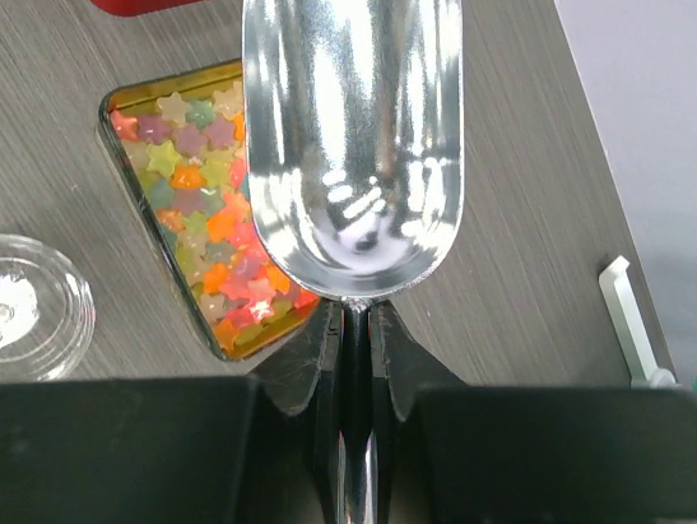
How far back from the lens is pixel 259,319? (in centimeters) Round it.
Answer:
Close to 34 centimeters.
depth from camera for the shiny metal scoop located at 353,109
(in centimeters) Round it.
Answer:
Approximately 12 centimeters.
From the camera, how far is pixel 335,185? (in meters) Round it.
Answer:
Roughly 0.13 meters from the viewpoint.
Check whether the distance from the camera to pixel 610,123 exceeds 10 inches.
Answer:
Yes.
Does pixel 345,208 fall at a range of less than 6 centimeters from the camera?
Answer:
No.
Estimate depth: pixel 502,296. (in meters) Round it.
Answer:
0.49 meters or so.
